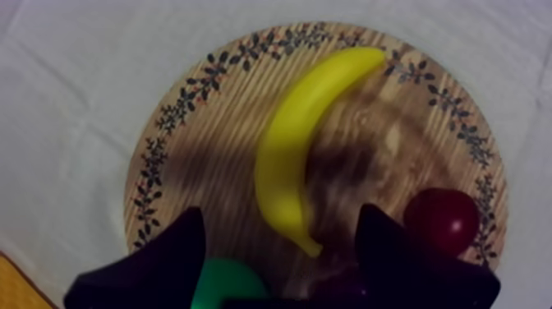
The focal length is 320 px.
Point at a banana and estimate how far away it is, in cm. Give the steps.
Position in the image: (288, 134)
Endpoints: (278, 231), (338, 51)
Apparent size = √((338 − 278)² + (231 − 51)²) = 190 px
Real size ≈ 13.5 cm
Distance from the camera = focal length × real size ÷ apparent size = 320 × 13.5 ÷ 190 = 22.7 cm
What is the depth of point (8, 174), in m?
0.28
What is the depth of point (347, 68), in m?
0.21
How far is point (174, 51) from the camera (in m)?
0.26
